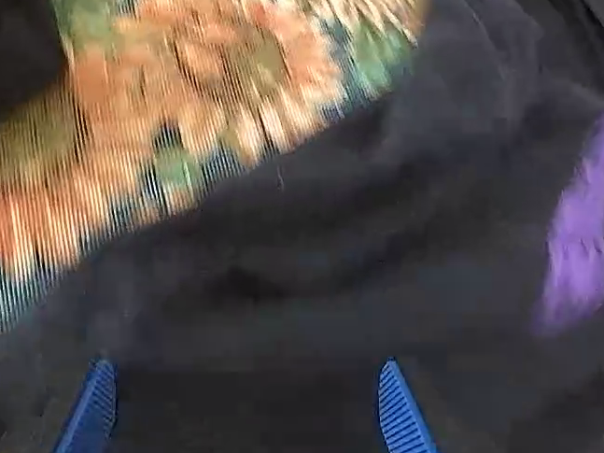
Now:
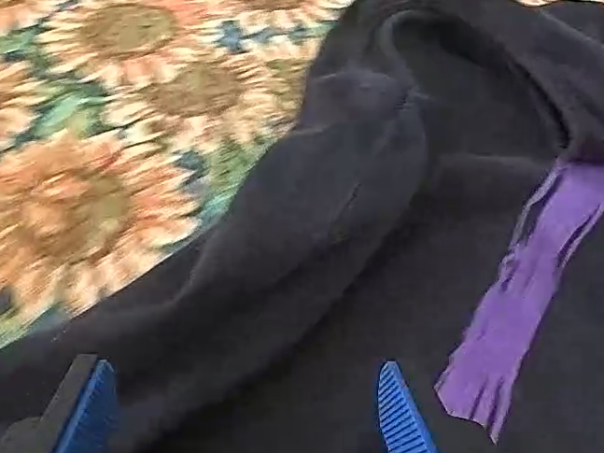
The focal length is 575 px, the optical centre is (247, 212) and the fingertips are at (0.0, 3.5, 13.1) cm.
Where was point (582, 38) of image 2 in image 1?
out of view
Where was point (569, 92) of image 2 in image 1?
out of view
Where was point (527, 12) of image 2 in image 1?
out of view
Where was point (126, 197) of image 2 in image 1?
[280, 52]
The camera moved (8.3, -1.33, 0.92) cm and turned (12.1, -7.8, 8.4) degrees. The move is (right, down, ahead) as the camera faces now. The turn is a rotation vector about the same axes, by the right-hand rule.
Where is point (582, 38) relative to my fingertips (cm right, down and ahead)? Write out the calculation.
Match in image 1: out of view, so can't triangulate
Depth ≈ 24.5 cm
Right of the camera ≈ 17.0 cm
Down from the camera ≈ -8.8 cm
Offset = (right, down, depth) - fingertips = (17.0, -8.8, 24.5) - (0.0, 3.5, 13.1) = (17.0, -12.3, 11.4) cm
Would closing now pinch that exact spot? no
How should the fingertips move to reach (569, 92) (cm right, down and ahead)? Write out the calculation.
Match in image 1: out of view, so can't triangulate
Depth ≈ 24.2 cm
Right of the camera ≈ 15.6 cm
Down from the camera ≈ -5.8 cm
Offset = (right, down, depth) - fingertips = (15.6, -5.8, 24.2) - (0.0, 3.5, 13.1) = (15.6, -9.3, 11.1) cm
Would closing now pinch that exact spot? no
